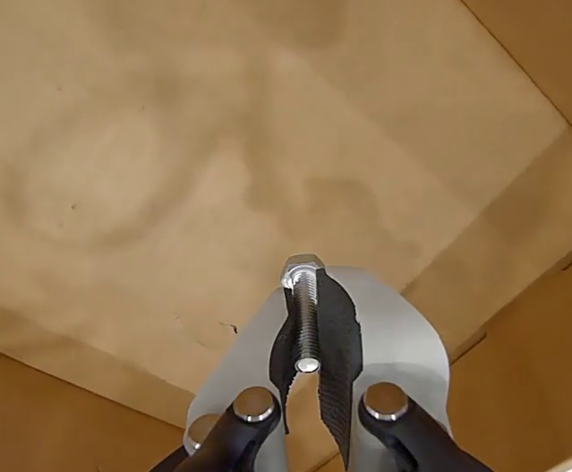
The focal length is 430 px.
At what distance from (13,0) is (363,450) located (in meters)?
0.143

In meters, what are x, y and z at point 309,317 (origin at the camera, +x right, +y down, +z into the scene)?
(0.006, 0.024, 0.125)

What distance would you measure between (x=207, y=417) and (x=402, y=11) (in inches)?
4.49

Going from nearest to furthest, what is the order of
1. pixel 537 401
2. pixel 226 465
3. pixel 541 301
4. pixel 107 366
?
pixel 226 465
pixel 537 401
pixel 541 301
pixel 107 366

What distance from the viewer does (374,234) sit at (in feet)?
0.498

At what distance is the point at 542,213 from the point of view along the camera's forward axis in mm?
143

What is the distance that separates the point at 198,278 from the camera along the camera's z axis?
6.52 inches

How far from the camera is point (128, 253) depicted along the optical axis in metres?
0.162

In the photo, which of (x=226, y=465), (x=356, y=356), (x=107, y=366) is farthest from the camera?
(x=107, y=366)

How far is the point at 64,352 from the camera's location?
0.185m

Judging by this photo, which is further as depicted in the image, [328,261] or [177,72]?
[328,261]

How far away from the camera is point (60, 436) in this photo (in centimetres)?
17.4

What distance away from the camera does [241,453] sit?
0.076 m

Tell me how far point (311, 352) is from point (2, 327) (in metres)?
0.131

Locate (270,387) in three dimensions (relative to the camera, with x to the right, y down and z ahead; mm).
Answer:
(-4, 33, 91)

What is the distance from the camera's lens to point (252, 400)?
0.086 metres

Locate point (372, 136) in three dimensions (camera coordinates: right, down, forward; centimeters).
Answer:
(2.6, -3.1, 13.7)

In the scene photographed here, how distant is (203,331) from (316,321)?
0.223ft

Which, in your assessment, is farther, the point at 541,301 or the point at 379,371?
the point at 541,301

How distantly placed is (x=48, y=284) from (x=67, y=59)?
3.17 inches

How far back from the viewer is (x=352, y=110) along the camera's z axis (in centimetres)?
13.4

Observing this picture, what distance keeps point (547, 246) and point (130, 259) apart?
15.3 cm
